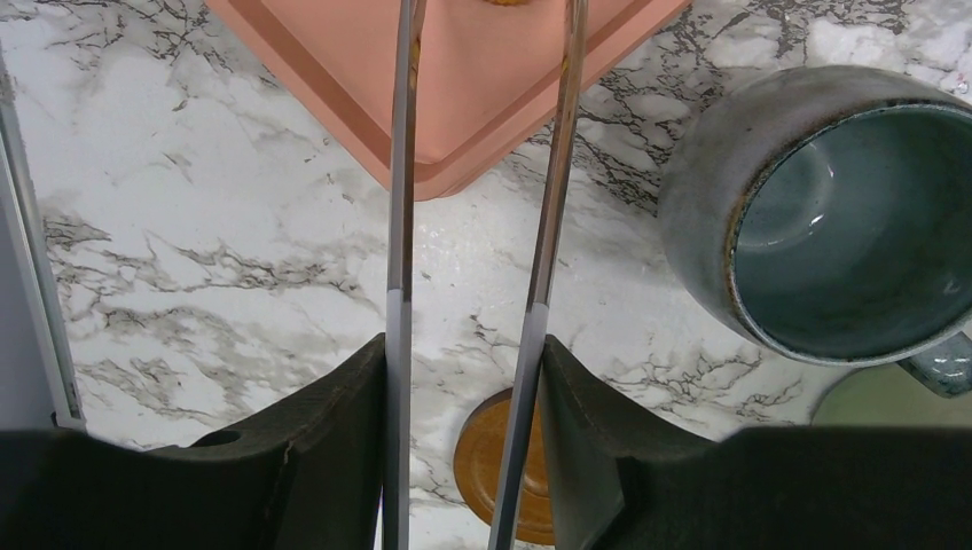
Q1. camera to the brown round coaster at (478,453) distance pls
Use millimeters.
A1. Roughly 280 millimetres.

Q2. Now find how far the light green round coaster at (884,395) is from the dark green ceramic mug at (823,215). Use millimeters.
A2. Roughly 91 millimetres.

